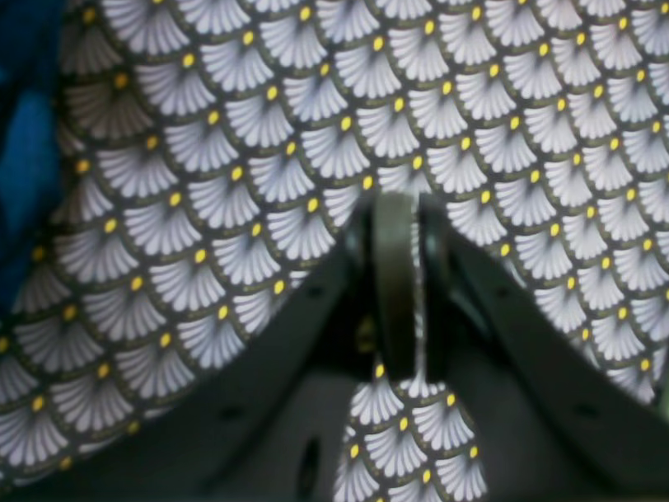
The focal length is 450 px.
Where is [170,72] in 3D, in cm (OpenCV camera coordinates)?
(-6.9, -7.7, 21.1)

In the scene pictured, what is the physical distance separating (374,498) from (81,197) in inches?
7.36

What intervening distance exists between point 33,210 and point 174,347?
7.7cm

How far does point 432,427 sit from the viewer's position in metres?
0.215

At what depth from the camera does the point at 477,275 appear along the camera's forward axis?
84 millimetres

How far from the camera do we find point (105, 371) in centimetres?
21.2

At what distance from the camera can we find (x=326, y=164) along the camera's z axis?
0.696 feet

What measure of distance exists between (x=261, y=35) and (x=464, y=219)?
125mm

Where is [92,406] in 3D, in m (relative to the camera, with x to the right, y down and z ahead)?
(-0.101, 0.067, 0.211)

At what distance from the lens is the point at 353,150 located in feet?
0.697

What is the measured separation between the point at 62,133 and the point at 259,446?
198 millimetres

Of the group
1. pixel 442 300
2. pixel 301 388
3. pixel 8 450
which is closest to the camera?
pixel 301 388

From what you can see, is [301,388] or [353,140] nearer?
[301,388]

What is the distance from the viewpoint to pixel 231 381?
67mm

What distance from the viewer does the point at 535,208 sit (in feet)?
0.704

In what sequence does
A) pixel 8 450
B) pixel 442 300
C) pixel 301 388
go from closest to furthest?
pixel 301 388, pixel 442 300, pixel 8 450

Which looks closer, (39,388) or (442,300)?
(442,300)

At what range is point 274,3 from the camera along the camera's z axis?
21.1 centimetres

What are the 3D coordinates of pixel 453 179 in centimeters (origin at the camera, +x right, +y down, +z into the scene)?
(5.8, -3.5, 21.4)

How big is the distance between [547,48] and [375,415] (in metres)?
0.200

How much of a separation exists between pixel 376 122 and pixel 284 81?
44 mm

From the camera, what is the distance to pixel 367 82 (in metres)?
0.212

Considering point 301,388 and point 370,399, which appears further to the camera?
point 370,399
